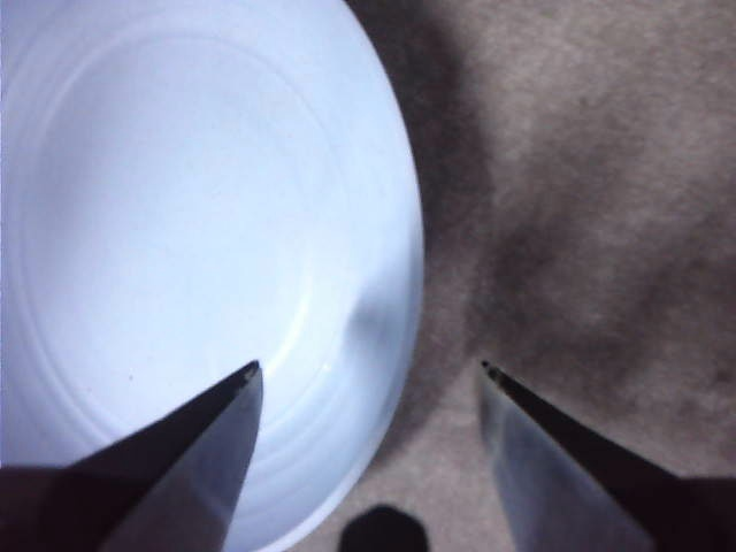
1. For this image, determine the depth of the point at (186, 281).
about 17.7cm
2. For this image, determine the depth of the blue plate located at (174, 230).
about 17.7cm
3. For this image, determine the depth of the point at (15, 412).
about 19.6cm
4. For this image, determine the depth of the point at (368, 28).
about 15.0cm
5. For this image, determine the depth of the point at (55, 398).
about 20.0cm
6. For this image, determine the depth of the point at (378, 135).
about 12.8cm
